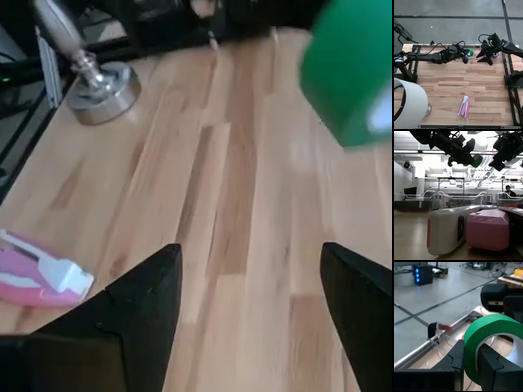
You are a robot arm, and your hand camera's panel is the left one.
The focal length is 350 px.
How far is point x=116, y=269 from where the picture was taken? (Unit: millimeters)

I'd say 410 millimeters.

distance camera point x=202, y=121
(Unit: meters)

I'd estimate 0.520 meters.

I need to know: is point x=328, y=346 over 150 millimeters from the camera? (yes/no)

Yes

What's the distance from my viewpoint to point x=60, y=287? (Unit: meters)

The depth is 0.378 meters.

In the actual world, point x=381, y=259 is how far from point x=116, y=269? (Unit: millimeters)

My estimate is 281 millimeters.

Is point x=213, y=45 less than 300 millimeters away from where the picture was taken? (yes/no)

No

